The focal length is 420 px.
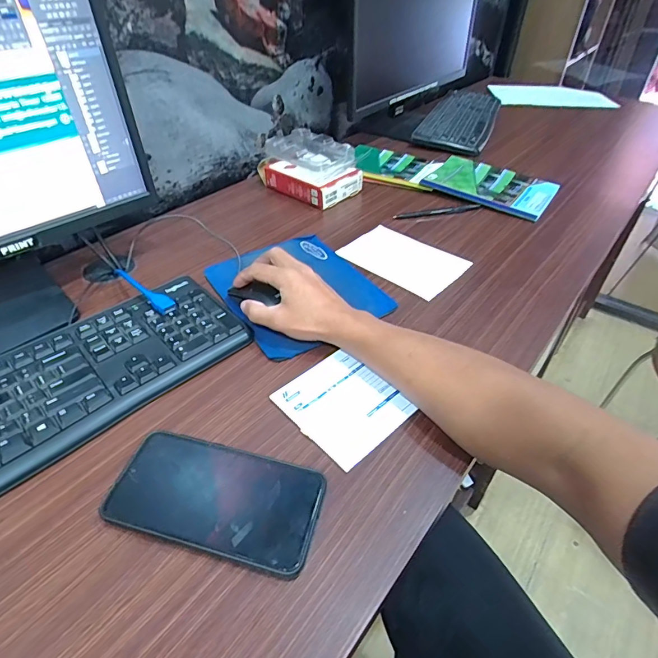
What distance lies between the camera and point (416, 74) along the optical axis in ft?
3.802

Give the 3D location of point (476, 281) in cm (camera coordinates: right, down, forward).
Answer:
(19.3, -6.3, 55.2)

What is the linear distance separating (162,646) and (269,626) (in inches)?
2.66

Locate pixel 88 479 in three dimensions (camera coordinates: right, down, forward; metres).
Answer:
(-0.202, 0.126, 0.353)

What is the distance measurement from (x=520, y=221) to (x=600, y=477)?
0.487 m

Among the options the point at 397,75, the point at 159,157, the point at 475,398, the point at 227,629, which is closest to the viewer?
the point at 227,629

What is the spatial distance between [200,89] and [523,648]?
0.889m

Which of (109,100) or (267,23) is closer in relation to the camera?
(109,100)

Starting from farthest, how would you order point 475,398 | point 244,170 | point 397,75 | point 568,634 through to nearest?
point 397,75, point 568,634, point 244,170, point 475,398

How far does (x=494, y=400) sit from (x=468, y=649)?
1.048 feet

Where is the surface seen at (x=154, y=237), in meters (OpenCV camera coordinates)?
(-0.260, -0.136, 0.631)

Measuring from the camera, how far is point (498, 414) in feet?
1.093

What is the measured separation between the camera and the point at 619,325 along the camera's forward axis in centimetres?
177.1

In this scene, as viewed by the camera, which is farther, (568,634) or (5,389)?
(568,634)

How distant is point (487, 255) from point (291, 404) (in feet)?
1.209

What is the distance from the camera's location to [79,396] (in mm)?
391

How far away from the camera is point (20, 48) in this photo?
406 millimetres

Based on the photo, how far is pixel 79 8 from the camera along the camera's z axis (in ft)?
1.394

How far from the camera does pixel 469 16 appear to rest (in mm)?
1013

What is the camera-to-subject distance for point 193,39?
0.653 m

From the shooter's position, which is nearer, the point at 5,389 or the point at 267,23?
the point at 5,389

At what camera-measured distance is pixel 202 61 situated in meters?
0.676

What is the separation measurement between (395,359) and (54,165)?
0.444m
